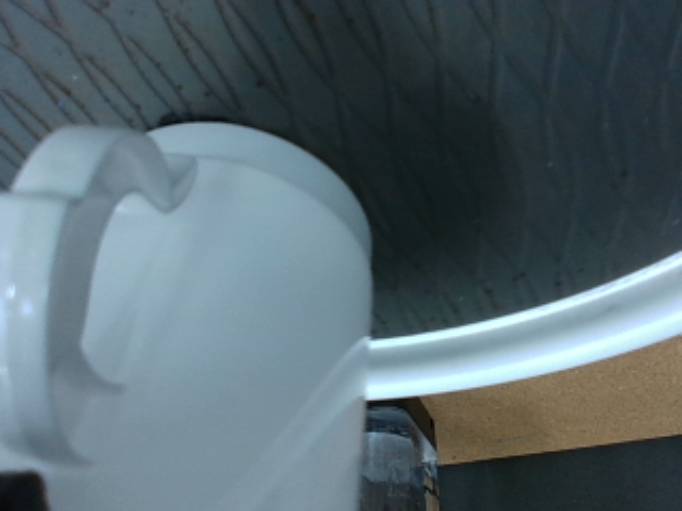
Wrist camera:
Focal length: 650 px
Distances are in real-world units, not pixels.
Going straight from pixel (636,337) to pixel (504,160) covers 6.0 centimetres.
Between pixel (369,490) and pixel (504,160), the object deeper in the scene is pixel (369,490).
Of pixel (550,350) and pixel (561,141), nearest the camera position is pixel (561,141).
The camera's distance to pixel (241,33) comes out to 11.3 centimetres.
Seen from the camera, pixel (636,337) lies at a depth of 15.7 centimetres.
